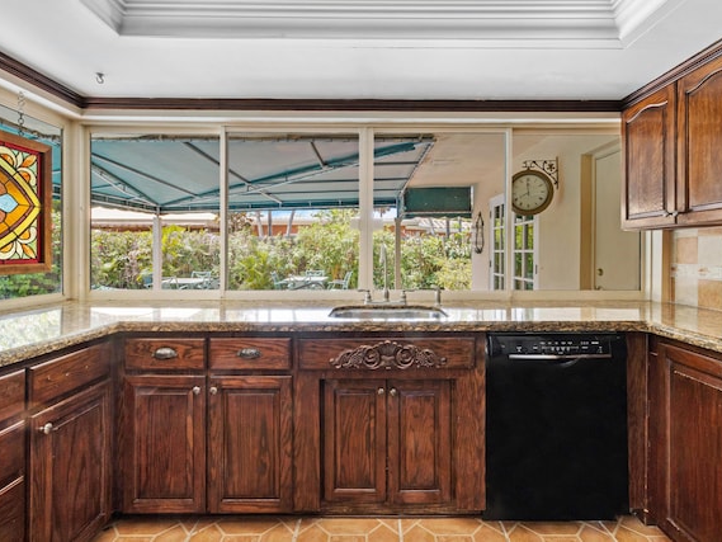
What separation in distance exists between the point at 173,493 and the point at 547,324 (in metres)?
1.74

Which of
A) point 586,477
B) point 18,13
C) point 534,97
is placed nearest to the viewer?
point 18,13

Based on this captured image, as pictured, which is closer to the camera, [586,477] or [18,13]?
[18,13]

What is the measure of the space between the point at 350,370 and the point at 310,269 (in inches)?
35.4

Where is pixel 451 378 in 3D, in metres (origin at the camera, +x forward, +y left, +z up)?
(2.01, -0.39, -0.46)

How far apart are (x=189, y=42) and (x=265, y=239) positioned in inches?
44.8

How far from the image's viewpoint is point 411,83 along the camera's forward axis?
89.7 inches

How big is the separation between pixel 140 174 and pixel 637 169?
272 cm

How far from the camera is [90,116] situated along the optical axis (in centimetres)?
258

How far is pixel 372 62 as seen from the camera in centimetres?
204

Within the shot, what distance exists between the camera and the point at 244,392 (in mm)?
2017

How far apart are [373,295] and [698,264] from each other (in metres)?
1.69

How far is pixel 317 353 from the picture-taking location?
2.00 m

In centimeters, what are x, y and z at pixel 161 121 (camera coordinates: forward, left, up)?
(264, 110, 83)

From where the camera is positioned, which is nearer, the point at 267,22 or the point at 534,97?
the point at 267,22

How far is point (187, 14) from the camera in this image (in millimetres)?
1814

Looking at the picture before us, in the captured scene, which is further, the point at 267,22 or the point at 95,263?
the point at 95,263

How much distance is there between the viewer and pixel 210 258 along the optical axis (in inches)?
109

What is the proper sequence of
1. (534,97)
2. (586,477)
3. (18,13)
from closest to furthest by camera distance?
(18,13) < (586,477) < (534,97)

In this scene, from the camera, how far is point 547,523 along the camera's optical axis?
2.02m

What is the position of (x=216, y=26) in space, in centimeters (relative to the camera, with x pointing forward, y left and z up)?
(183, 55, 94)

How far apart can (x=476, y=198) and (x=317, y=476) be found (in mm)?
1793

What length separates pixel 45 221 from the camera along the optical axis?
8.04ft
